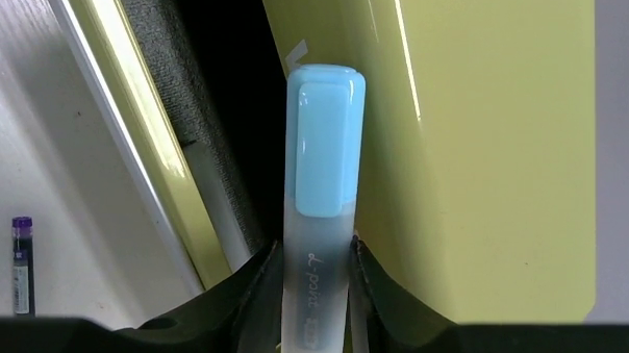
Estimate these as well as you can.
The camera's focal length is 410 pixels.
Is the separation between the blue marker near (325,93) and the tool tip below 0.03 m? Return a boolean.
False

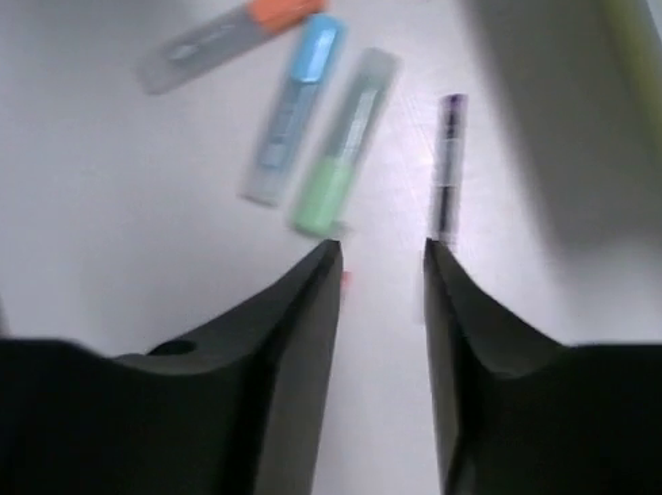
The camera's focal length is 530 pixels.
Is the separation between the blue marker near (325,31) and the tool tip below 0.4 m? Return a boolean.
True

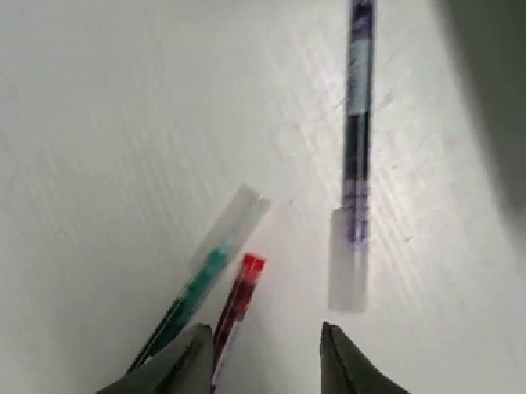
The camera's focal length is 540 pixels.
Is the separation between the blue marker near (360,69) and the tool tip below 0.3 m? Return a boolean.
True

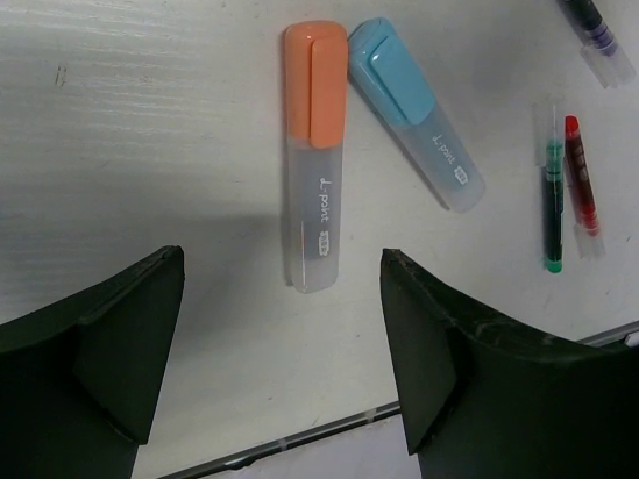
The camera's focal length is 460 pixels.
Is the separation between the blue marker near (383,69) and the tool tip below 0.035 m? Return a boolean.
False

